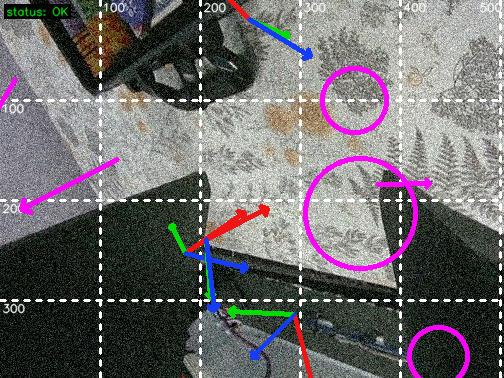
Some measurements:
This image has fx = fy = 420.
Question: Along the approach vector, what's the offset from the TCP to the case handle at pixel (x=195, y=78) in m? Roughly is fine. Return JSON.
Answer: {"value_m": 0.19}

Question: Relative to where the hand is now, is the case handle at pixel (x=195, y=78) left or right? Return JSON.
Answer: {"value": "left"}

